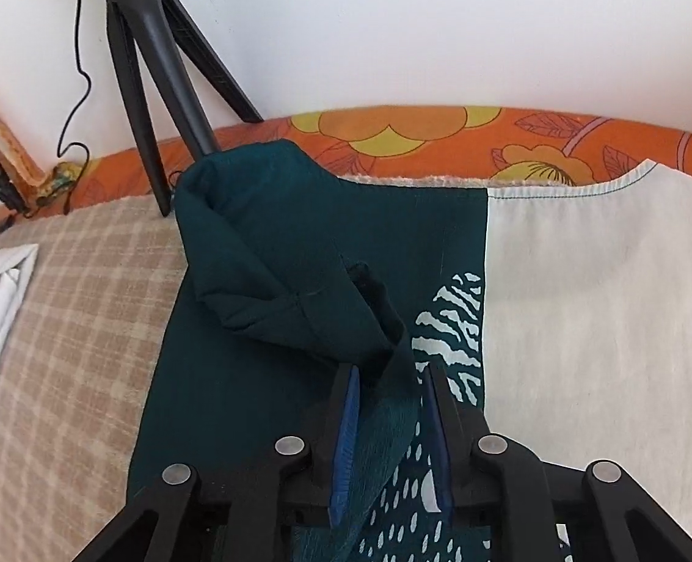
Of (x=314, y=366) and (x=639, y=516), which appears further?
(x=314, y=366)

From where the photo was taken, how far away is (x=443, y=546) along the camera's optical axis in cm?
11.1

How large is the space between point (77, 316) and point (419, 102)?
29.7 centimetres

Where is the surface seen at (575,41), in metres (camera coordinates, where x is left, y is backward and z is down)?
(-0.143, -0.172, -0.156)

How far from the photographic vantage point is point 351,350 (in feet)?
0.437

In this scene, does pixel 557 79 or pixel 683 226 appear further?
pixel 557 79

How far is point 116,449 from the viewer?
165 mm

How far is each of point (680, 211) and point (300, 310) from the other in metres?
0.207

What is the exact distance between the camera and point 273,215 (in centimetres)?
20.3

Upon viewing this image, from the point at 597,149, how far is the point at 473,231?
0.404 feet

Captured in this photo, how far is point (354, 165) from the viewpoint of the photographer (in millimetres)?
232

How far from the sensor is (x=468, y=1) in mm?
172

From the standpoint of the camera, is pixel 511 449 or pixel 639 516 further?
pixel 511 449

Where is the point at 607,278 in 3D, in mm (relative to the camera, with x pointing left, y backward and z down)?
(-122, -146, -1)

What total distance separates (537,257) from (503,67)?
14.2cm

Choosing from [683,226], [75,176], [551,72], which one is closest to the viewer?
[683,226]

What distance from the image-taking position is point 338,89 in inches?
10.01

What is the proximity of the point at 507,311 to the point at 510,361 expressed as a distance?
23 mm

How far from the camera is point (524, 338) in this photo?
0.145 meters

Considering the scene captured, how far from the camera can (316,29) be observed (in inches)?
8.31

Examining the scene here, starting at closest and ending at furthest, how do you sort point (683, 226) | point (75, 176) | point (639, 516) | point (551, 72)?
point (639, 516), point (683, 226), point (551, 72), point (75, 176)

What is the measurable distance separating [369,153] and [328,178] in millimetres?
45

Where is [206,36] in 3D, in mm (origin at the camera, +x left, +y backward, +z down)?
(110, -222, -178)
